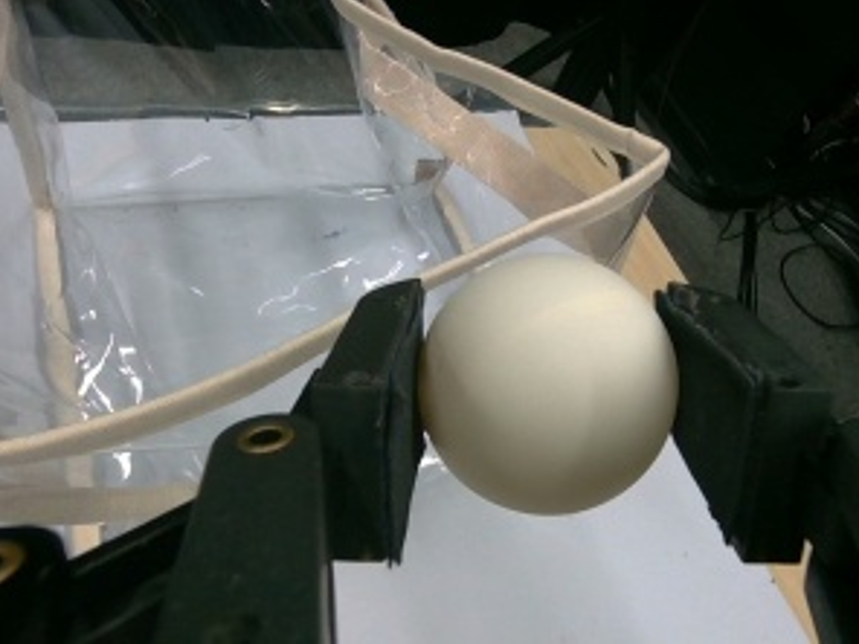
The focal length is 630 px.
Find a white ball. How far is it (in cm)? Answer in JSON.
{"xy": [547, 361], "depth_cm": 8.3}
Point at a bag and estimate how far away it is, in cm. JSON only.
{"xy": [149, 213], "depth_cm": 37.4}
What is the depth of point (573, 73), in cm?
147.6
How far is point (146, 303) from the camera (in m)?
0.343
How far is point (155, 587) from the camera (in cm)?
6.4
